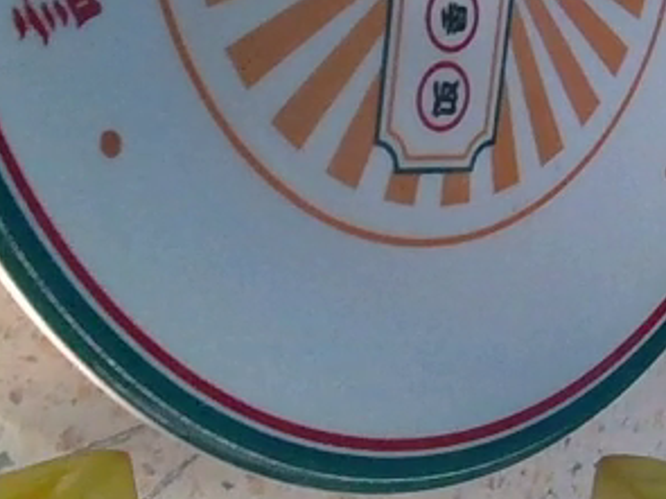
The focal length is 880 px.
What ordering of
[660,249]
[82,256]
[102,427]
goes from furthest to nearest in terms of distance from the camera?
1. [660,249]
2. [102,427]
3. [82,256]

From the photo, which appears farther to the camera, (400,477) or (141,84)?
(400,477)

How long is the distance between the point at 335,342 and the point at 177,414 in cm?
3.0

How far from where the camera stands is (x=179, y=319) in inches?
4.33

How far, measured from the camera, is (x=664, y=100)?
17.2 cm

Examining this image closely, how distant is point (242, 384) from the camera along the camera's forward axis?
0.12m

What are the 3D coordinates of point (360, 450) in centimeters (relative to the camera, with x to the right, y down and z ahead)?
(0.4, 2.9, 13.0)

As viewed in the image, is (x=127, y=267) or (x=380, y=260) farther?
(x=380, y=260)

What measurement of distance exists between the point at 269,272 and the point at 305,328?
10 millimetres

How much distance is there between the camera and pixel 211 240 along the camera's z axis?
4.53 inches

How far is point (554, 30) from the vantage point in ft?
0.50

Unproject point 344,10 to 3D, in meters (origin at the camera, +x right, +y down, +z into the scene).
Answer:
(0.002, -0.035, 0.125)

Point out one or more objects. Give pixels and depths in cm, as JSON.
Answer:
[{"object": "sunburst plate", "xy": [375, 25], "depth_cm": 12.9}]

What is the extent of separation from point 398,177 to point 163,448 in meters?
0.05

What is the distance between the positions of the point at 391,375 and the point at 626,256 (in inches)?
2.35

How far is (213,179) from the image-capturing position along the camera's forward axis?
4.55 inches

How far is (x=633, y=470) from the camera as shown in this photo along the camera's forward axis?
0.08m

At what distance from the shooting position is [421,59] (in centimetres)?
13.5
